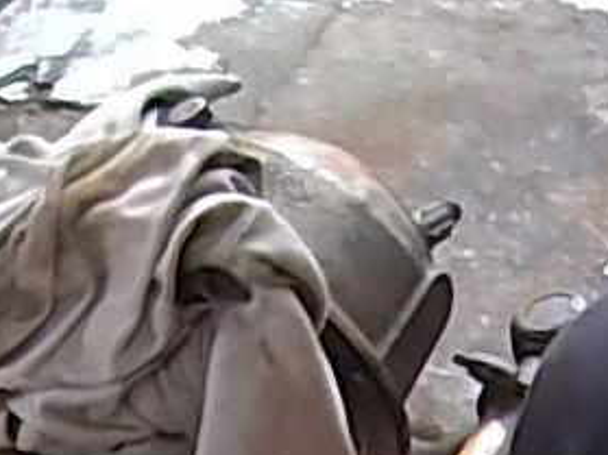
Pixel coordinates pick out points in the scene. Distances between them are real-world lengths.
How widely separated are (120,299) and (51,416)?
5.2 cm

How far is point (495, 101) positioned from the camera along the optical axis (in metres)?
1.255

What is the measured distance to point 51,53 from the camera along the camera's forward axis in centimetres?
142.0

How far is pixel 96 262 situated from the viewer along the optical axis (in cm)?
48.4

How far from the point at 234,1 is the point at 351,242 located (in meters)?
0.934

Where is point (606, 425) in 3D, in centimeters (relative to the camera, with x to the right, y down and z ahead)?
(8.7, 5.7, 36.9)

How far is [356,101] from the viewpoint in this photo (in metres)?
1.298

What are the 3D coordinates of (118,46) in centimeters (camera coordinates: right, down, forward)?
(-20.7, -20.2, 141.2)

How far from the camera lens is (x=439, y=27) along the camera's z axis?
1.369m

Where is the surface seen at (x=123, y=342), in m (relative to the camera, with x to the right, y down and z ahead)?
(-0.067, 0.043, 0.467)

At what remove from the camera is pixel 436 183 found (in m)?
1.144

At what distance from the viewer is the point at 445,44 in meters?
1.346

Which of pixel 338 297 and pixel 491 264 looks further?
pixel 491 264

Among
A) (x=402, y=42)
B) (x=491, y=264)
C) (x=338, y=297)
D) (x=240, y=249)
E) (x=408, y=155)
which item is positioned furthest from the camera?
(x=402, y=42)

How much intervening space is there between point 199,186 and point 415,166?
0.706 meters

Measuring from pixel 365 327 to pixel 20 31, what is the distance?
0.995 m

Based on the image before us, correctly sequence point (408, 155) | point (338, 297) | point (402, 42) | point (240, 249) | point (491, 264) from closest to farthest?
point (240, 249) → point (338, 297) → point (491, 264) → point (408, 155) → point (402, 42)

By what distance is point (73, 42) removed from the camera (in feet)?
4.704

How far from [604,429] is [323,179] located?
250 millimetres

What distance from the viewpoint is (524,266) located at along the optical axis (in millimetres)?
1051

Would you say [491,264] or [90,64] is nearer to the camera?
[491,264]

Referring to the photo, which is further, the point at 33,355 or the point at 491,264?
the point at 491,264

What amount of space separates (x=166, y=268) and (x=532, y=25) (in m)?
0.978
